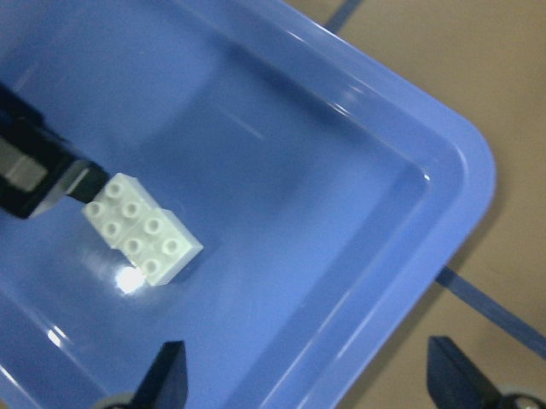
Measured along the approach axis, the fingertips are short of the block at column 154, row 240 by 7 cm.
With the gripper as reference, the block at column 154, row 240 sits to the left.
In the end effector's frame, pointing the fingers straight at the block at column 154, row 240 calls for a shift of 8 cm left and 3 cm up.
